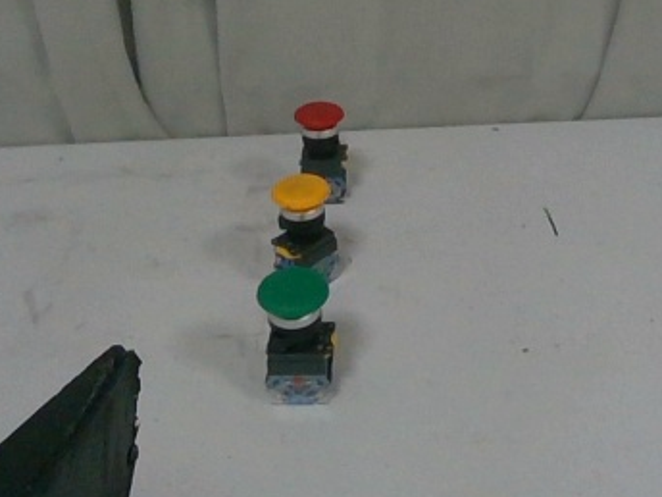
1. please estimate depth for pixel (497, 14)
62.4cm.
2. Taking depth into account, what's the distance between pixel (87, 185) and pixel (108, 16)?
14.3cm.
3. What's the distance to pixel (87, 185) from the camera position?
65.3cm.
